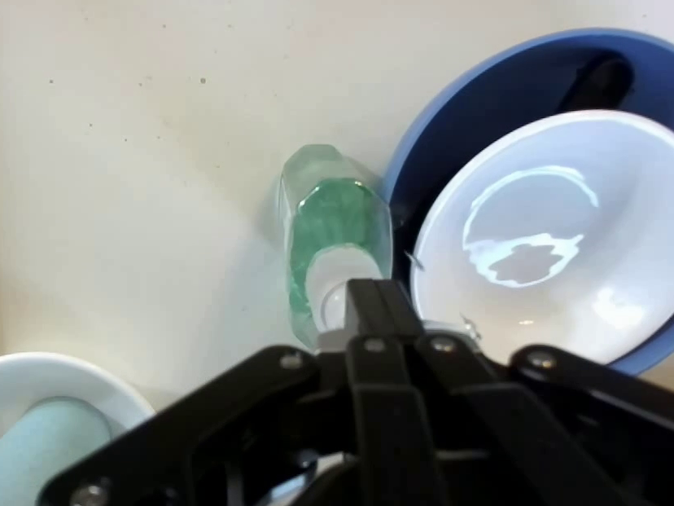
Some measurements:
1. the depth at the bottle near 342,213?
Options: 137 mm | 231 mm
231 mm
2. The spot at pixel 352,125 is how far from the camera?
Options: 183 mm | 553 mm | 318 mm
318 mm
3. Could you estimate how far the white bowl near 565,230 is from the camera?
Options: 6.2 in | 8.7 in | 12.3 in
12.3 in
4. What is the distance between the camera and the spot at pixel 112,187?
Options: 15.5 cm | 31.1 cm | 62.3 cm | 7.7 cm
31.1 cm
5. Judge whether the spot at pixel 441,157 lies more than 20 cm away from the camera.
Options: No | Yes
Yes
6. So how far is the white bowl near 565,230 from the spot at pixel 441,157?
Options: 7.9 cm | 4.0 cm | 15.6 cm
7.9 cm
